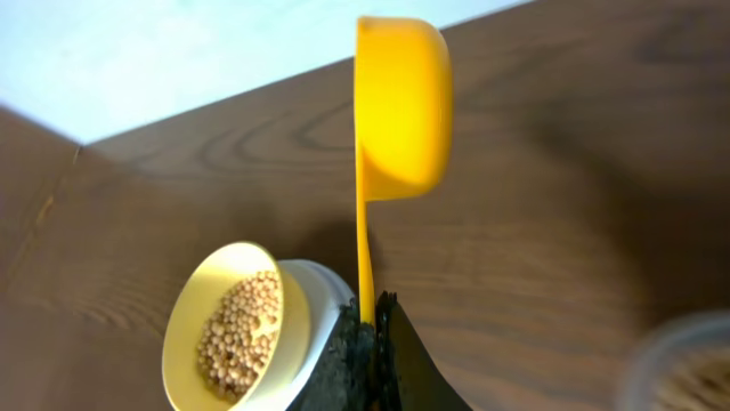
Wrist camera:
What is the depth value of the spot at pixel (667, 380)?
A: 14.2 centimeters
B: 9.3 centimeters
A

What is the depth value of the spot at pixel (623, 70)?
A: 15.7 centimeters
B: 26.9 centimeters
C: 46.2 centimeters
B

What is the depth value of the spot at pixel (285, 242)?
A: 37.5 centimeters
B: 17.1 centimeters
A

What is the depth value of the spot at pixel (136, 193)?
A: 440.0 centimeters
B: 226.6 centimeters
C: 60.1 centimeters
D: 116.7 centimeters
C

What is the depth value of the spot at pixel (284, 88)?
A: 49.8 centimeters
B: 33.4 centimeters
A

